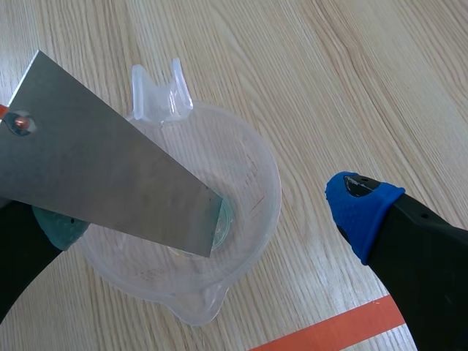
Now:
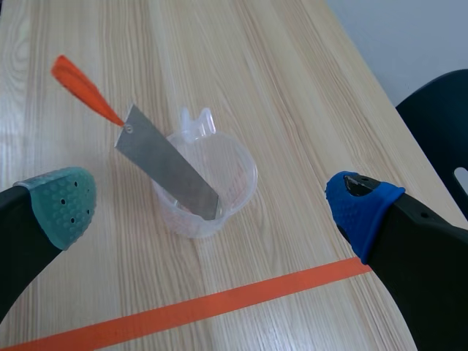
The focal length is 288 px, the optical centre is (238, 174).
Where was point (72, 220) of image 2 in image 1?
on the gripper
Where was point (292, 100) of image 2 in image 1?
[337, 7]
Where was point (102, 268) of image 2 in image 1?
[74, 330]
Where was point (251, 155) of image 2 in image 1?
[278, 115]
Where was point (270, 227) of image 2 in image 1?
[319, 231]
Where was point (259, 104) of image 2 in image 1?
[282, 25]
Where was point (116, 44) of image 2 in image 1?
out of view
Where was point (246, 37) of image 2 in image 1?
out of view
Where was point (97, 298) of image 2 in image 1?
out of view
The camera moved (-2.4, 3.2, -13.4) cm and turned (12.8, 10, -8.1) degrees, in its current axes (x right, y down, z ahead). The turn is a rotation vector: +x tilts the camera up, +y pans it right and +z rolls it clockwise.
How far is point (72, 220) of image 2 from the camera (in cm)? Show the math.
In image 1: it moves with the camera, so can't triangulate
Depth by eye ≈ 10.0 cm
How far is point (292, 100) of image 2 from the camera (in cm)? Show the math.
In image 1: (337, 7)
Lens distortion: small
Corrected for the turn = (337, 7) rotated by (-12.8, -10, 8.1) degrees = (292, 99)
Shift in y = 99 − 100 = -1 px, too small to triangulate
Depth by eye ≈ 44.7 cm
